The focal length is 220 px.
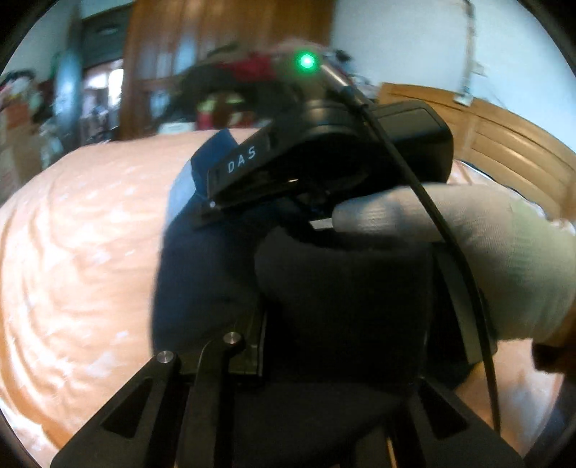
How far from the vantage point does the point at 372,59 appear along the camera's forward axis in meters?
1.137

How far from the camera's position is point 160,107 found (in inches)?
51.23

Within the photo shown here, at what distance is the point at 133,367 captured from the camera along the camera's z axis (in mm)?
123

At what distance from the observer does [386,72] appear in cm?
108.5

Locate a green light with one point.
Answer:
(306, 61)

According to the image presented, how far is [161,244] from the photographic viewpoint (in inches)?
9.93

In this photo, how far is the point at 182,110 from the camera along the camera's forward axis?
1.152 meters

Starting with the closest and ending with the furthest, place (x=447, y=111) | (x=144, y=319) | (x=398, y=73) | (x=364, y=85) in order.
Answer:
1. (x=144, y=319)
2. (x=447, y=111)
3. (x=398, y=73)
4. (x=364, y=85)

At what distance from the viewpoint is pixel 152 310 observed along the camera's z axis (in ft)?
0.559

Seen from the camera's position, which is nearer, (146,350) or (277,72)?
(146,350)

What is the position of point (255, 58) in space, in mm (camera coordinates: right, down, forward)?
(-212, -1230, 1096)

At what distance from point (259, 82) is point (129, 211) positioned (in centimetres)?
125.5

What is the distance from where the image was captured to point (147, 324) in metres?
0.160

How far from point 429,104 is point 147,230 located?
1416 millimetres

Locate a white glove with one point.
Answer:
[510, 264]

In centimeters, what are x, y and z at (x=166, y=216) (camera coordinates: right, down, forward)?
(-18.5, -3.9, 30.6)

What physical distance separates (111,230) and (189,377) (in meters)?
0.306

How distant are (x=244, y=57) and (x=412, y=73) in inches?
42.61

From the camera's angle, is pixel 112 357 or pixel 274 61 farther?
pixel 274 61
